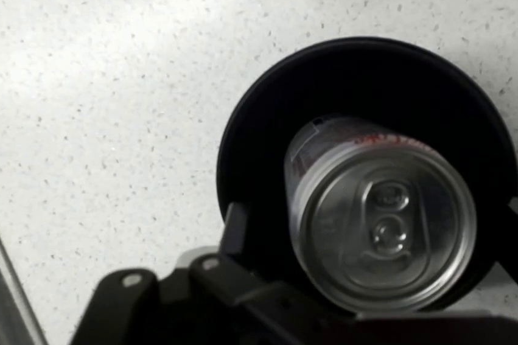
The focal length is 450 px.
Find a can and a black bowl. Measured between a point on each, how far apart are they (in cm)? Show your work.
Can: at (380, 201), depth ≈ 13.4 cm
Black bowl: at (372, 78), depth ≈ 16.6 cm
Gap in the image plane ≈ 4.4 cm
Depth gap = 16.6 − 13.4 = 3.2 cm
Total distance = √(gap in the image plane² + depth gap²) = √(4.4² + 3.2²) = 5.4 cm
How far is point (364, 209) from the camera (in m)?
0.134
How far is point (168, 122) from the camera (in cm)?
25.5
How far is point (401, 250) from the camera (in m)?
0.138
